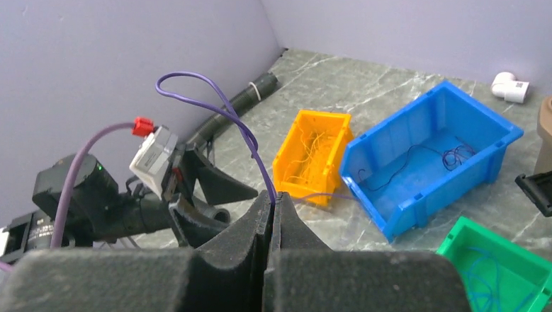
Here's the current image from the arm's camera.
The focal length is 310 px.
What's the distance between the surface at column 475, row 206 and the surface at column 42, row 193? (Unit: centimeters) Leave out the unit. 59.0
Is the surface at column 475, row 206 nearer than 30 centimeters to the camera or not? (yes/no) no
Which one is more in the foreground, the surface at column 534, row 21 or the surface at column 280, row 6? surface at column 534, row 21
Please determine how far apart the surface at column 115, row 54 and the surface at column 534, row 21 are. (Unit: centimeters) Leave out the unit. 78.4
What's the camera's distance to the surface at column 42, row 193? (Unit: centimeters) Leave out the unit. 31.6
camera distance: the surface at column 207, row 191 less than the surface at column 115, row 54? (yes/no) yes
